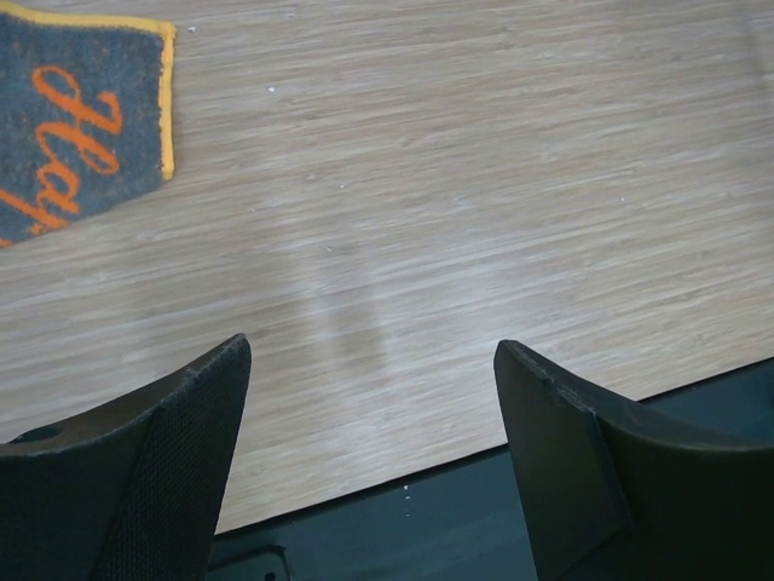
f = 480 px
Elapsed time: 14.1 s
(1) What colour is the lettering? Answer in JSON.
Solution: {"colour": "orange"}
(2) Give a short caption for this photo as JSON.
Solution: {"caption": "A gripper above a wood-grain surface with a cloth in the corner"}
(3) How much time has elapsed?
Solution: The elapsed time is 14.1 seconds.
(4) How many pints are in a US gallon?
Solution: 8 pints
(5) What forward distance along the tool axis separates the fingertips from the black base strip at (484, 508)? (Unit: centimetres) Return JSON.
Solution: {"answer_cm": 1}
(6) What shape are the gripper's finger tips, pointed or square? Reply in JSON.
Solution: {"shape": "pointed"}
(7) Checking alignment with the black base strip at (484, 508): does the arm go left or right? Return JSON.
Solution: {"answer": "right"}
